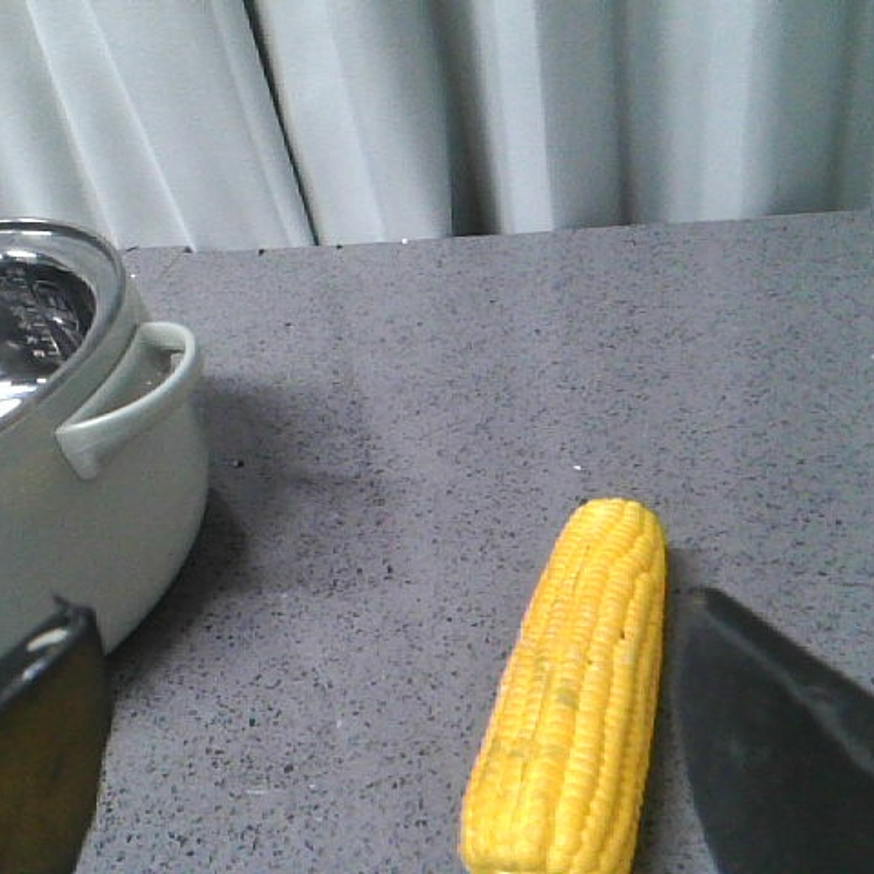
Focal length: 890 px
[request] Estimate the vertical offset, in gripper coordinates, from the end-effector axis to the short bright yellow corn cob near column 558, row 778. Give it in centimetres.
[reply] Down by 11.9 cm.
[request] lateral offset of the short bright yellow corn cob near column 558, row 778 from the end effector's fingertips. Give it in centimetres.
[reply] Right by 5.3 cm.
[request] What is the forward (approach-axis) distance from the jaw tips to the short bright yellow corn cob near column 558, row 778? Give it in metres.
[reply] About 0.108 m.
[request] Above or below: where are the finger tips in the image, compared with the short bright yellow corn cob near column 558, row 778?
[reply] Above.
